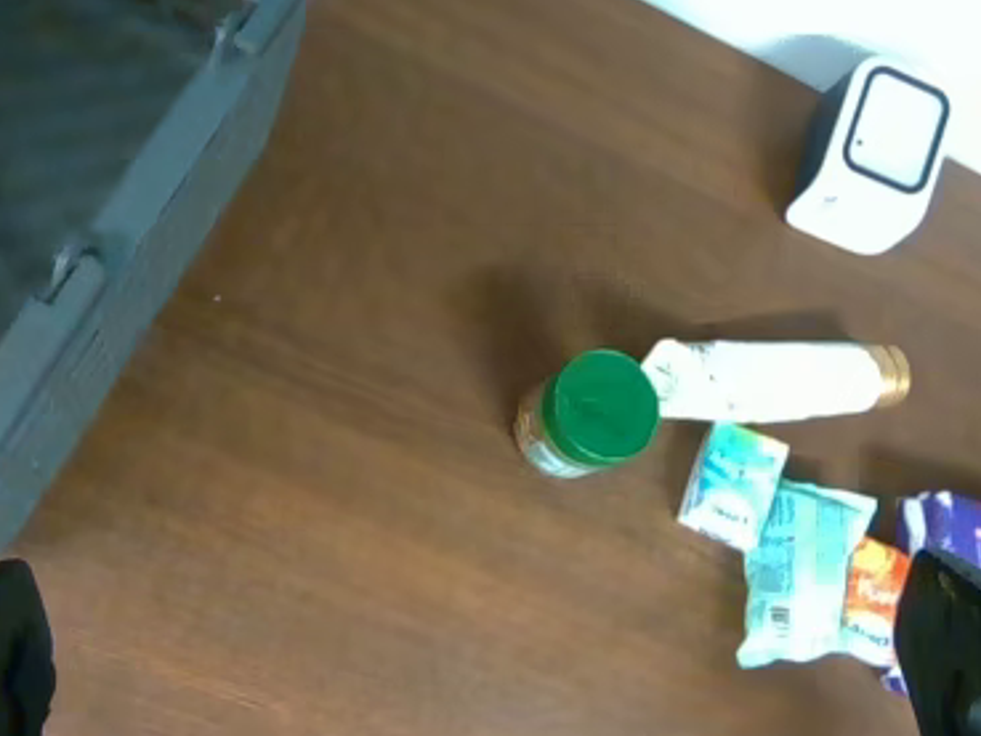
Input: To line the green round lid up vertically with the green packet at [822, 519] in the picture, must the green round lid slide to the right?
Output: yes
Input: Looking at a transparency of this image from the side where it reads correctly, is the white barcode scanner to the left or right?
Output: right
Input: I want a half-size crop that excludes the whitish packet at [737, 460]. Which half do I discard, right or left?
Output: right
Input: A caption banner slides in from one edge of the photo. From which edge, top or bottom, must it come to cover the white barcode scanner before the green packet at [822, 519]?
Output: top
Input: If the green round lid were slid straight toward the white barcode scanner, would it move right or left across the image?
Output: right
